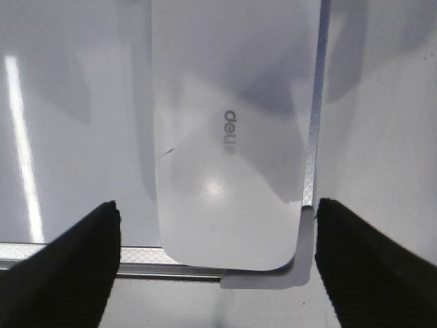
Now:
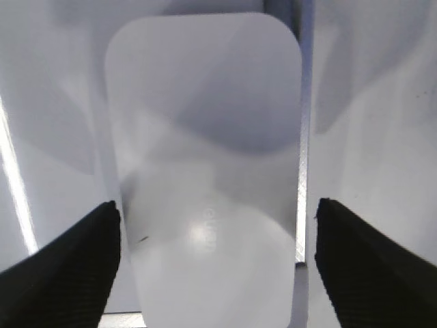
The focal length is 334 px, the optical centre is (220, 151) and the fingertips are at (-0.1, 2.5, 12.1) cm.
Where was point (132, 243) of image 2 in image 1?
[158, 155]
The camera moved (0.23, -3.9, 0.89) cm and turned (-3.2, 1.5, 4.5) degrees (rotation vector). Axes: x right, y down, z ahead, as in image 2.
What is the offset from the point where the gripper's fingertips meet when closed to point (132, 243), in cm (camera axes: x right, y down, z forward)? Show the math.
Match in image 1: (158, 155)
Lens distortion: small
Without the rotation = (158, 155) rotated by (3.2, -1.5, -4.5) degrees = (149, 142)
Shift in y = 142 − 243 = -101 px
Pixels from centre = 142 − 151 = -9 px
Depth = (focal length × move down − pixels from centre × move ahead) ÷ shift = (334 × (-3.9) − (-9) × 0.89) ÷ (-101) = (-1302.6 − (-8.01)) ÷ (-101) = -1294.59 ÷ (-101) = 12.8 cm
Right of the camera = (x − centre x) × depth ÷ focal length = (132 − 220) × 12.8 ÷ 334 = -3.4 cm
Down from the camera = (y − centre y) × depth ÷ focal length = (243 − 151) × 12.8 ÷ 334 = 3.5 cm
Offset = (right, down, depth) − fingertips = (-3.4, 3.5, 12.8) − (-0.1, 2.5, 12.1) = (-3.3, 1.0, 0.7) cm
Between the fingers? maybe
